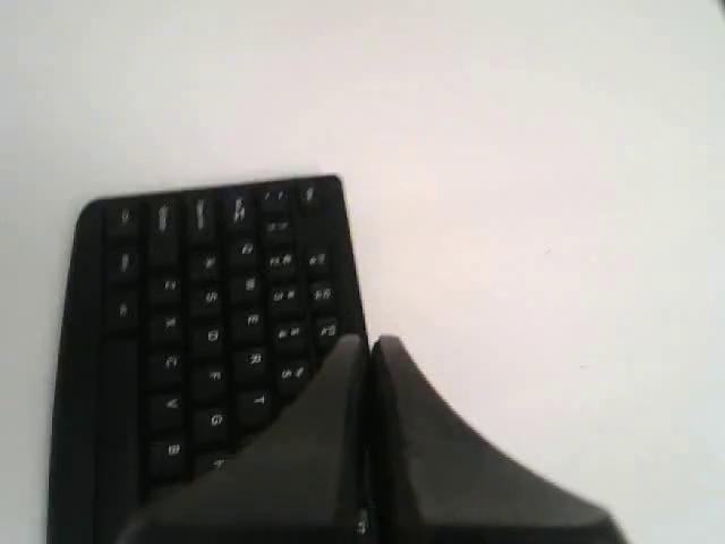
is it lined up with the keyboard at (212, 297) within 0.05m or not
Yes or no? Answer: no
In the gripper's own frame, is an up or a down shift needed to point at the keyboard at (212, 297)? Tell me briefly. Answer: You'd move down.
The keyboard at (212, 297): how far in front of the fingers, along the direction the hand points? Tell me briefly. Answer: That'd be 0.150m.
